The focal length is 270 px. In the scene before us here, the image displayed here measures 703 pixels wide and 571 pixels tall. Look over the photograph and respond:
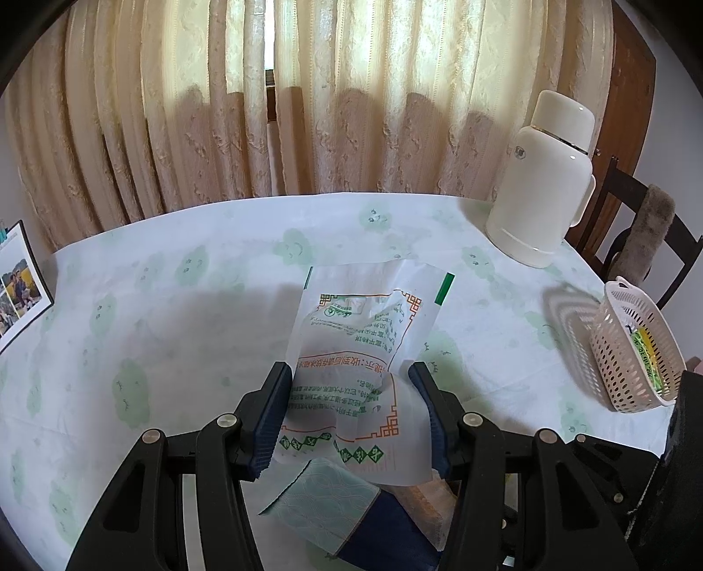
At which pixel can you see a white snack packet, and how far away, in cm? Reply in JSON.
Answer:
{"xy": [365, 343], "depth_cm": 11.0}

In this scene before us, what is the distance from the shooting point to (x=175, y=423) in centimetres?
15.7

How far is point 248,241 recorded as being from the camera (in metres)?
0.305

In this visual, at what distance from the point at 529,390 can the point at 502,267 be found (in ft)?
0.570

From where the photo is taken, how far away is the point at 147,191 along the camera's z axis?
57.9cm

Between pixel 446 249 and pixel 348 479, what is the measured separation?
28.2 centimetres

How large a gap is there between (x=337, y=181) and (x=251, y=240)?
0.603m

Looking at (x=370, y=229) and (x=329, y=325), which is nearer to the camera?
(x=329, y=325)

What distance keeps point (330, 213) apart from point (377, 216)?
2.53 inches

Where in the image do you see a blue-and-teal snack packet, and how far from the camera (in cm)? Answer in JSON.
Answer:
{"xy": [347, 510], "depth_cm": 12.3}

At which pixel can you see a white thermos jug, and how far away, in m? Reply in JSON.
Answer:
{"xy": [545, 180], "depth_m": 0.243}

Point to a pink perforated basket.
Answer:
(633, 347)

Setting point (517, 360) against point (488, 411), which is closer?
point (488, 411)

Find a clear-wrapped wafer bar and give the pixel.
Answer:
(433, 496)

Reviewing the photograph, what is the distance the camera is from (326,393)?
100 mm

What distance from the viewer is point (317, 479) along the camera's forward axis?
0.135m

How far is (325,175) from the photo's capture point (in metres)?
0.687

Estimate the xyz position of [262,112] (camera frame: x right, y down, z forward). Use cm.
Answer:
(-22.5, -47.9, 54.9)

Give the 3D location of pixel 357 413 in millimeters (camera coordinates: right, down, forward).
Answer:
(3, 44, 97)

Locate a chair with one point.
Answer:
[623, 184]

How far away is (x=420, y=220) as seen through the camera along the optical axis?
0.362 meters

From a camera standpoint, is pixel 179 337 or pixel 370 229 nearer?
pixel 179 337

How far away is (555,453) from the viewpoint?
0.052 m
